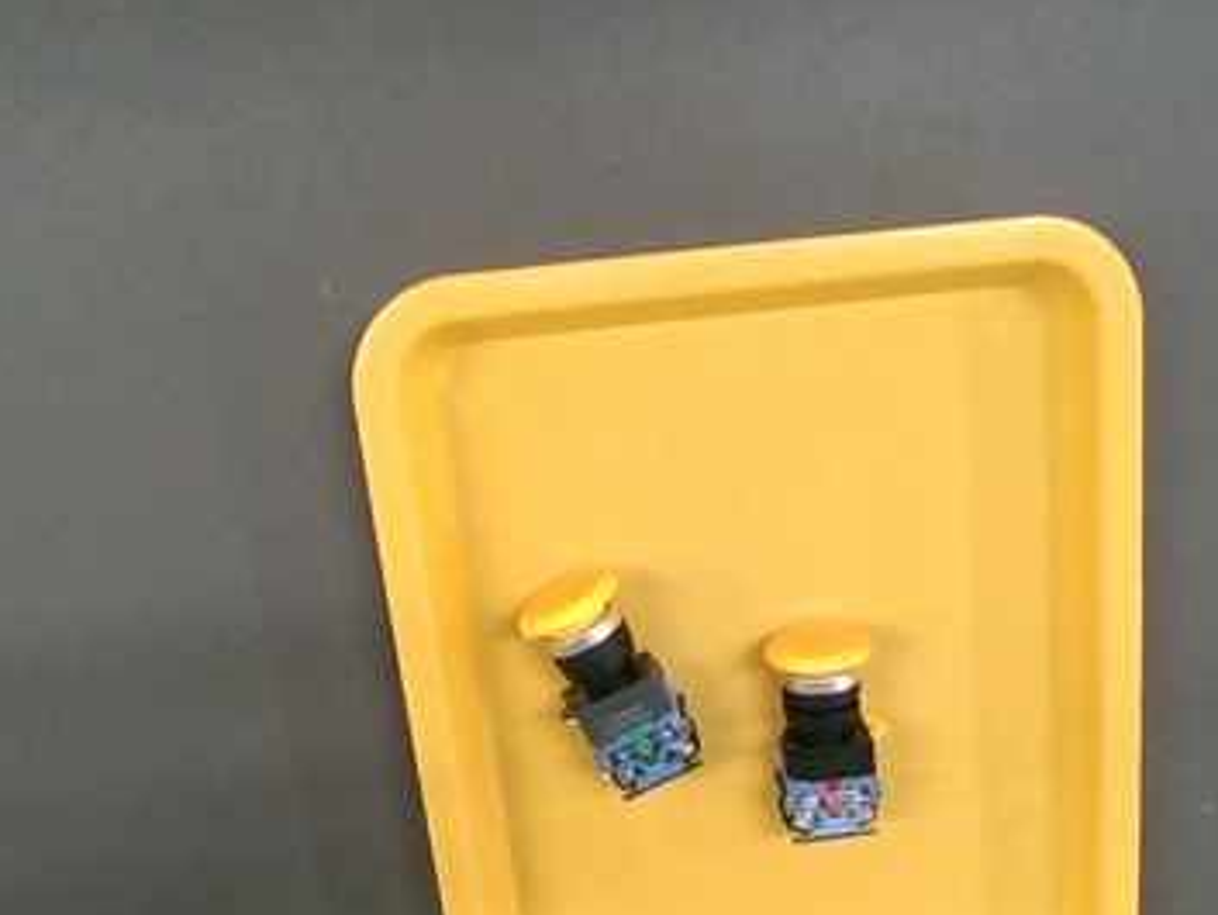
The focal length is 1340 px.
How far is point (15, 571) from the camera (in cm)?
48.6
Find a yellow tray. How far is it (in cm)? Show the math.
Pixel: (874, 429)
Edges: (413, 717), (1140, 633)
Apparent size = sqrt((1140 - 413)^2 + (717 - 633)^2) = 732 px
Physical size: about 26.6 cm
Distance from the camera = focal length * physical size / apparent size = 1340 * 26.6 / 732 = 48.7 cm
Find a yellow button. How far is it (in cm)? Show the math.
Pixel: (567, 602)
Edges: (519, 630), (614, 582)
Apparent size = sqrt((614 - 519)^2 + (630 - 582)^2) = 106 px
Physical size: about 3.7 cm
Distance from the camera = focal length * physical size / apparent size = 1340 * 3.7 / 106 = 46.8 cm
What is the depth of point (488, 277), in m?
0.44
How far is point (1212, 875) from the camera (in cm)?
54.9
